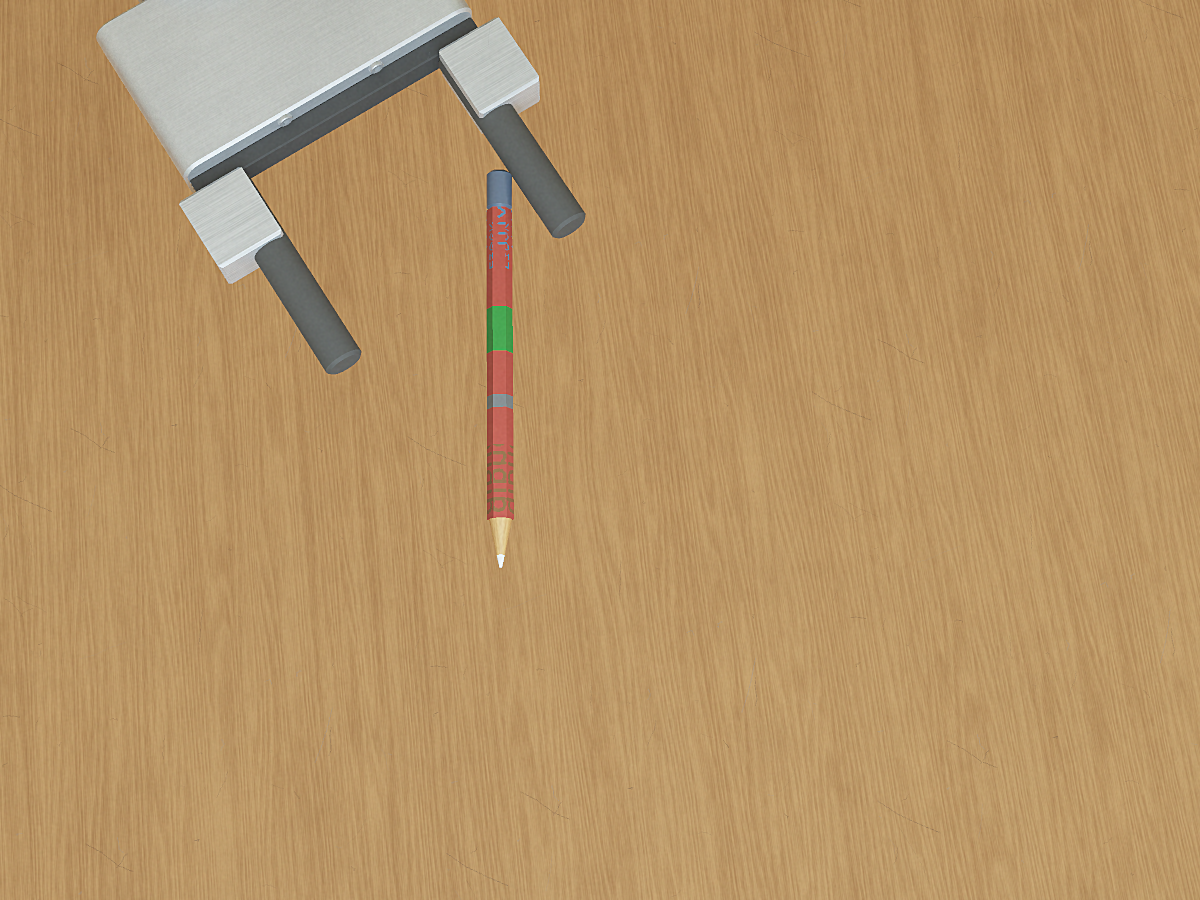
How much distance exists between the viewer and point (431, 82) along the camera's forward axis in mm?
1676

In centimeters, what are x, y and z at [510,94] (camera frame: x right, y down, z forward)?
(-2.9, -11.5, 56.6)

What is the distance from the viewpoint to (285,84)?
0.562 metres

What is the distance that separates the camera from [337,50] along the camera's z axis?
22.23 inches

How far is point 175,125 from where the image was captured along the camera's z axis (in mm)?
558

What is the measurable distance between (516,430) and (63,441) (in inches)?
16.00

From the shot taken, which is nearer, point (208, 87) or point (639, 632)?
point (208, 87)

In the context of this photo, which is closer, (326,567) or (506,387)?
(506,387)

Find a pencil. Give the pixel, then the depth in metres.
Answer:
(499, 358), 0.553 metres

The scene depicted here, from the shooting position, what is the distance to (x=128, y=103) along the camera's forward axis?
1.668 meters

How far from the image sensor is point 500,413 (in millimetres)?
549

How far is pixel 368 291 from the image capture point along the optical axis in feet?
5.304

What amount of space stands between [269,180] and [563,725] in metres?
0.581

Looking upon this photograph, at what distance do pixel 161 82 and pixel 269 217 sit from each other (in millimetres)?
57

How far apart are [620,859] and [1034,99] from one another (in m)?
0.813

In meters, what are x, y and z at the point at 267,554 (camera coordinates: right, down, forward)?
(-0.293, 0.092, 1.547)

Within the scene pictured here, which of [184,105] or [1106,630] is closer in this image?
[184,105]

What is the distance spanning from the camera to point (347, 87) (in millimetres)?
570
